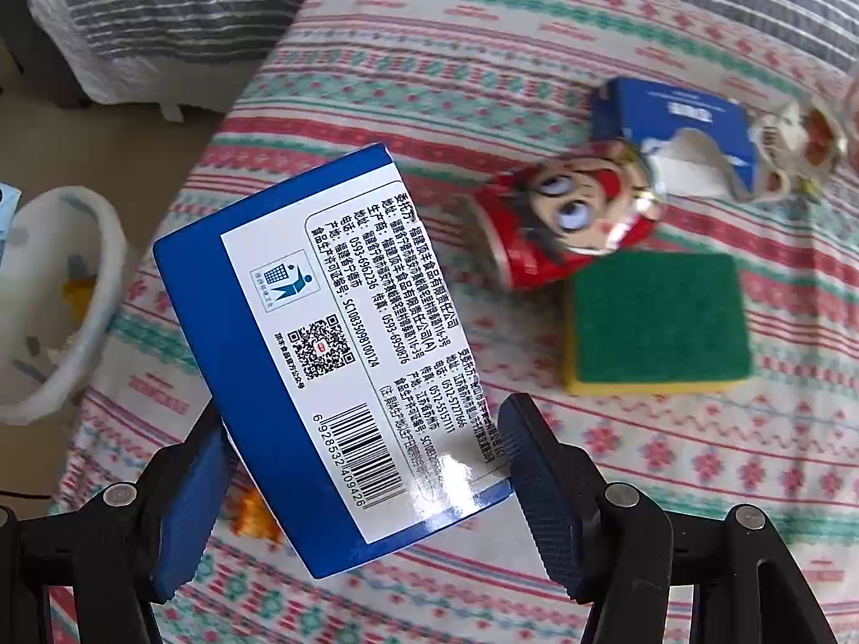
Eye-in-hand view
How wide does the blue box at pixel (285, 289) measure? Answer in a sentence.
The real-world width of the blue box at pixel (285, 289) is close to 2.0 inches.
Of the can at pixel (535, 223) and the round white plastic bin at pixel (67, 235), which has the smaller depth? Answer in a sentence.
Depth-wise, of the can at pixel (535, 223) and the round white plastic bin at pixel (67, 235), the nearer is the can.
Find the distance between the blue box at pixel (285, 289) and the camera. Answer in a sentence.
Looking through the camera, the blue box at pixel (285, 289) is about 3.2 inches away.
